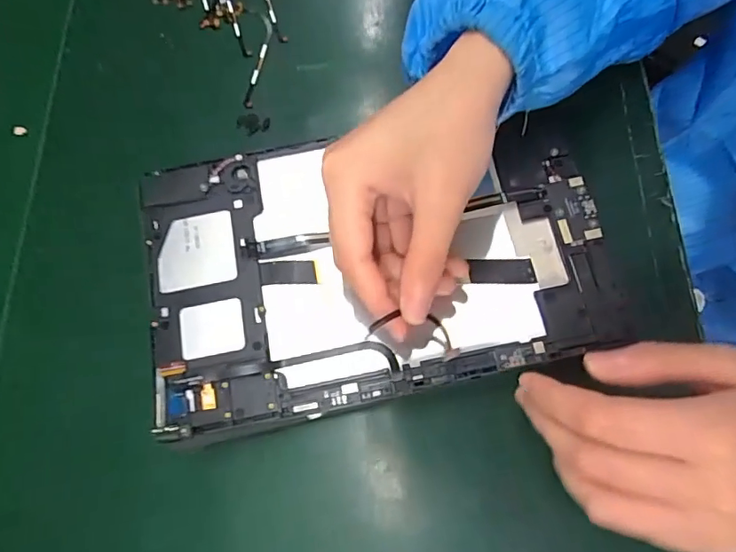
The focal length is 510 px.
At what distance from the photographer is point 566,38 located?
0.753ft

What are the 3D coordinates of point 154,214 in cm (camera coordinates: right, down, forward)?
(-12.0, -3.5, 29.2)

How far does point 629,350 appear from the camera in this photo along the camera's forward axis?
0.685 feet

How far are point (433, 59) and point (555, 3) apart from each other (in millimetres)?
60

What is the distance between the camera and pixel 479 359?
0.834ft

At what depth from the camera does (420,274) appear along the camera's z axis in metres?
0.22

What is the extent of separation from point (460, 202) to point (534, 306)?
80 millimetres

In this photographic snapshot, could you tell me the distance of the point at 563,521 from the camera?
0.25 meters

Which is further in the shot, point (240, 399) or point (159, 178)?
point (159, 178)

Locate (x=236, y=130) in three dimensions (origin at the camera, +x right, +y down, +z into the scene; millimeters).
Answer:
(-86, -96, 338)

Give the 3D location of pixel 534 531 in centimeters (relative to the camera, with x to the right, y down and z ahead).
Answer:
(8.4, 12.8, 25.3)

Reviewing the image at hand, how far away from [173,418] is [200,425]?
0.044 ft

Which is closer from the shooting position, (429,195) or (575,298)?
(429,195)

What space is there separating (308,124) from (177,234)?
4.41 inches

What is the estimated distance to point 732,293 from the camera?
1.035ft

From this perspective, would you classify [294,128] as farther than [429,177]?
Yes

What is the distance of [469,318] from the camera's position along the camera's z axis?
0.27 metres

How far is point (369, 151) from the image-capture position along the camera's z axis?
21.3 cm

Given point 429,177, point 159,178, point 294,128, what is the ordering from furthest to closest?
point 294,128, point 159,178, point 429,177

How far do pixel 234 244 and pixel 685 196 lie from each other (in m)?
0.32

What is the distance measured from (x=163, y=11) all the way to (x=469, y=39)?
0.26 meters

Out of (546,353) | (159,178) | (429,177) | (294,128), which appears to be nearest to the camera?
(429,177)

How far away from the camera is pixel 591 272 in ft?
0.86
